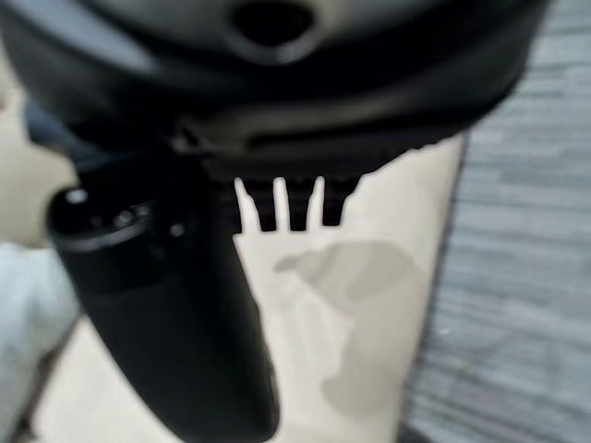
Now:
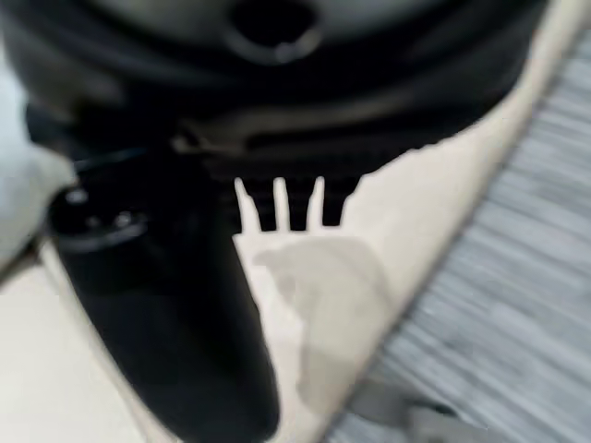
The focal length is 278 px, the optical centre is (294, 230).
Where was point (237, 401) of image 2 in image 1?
on the gripper
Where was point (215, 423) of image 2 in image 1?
on the gripper
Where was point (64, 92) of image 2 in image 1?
on the gripper
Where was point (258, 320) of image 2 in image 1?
on the gripper
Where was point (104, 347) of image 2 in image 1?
on the gripper
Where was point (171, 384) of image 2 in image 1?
on the gripper
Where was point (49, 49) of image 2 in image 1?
on the gripper
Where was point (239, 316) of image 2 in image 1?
on the gripper
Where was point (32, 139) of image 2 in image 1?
on the gripper
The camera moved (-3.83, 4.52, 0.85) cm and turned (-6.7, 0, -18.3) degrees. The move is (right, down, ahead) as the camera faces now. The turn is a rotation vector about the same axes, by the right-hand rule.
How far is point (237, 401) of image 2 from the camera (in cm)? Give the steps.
Same point in image 1: it moves with the camera, so can't triangulate
Estimated depth ~ 8.0 cm
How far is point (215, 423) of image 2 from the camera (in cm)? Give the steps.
Same point in image 1: it moves with the camera, so can't triangulate
Estimated depth ~ 8.1 cm
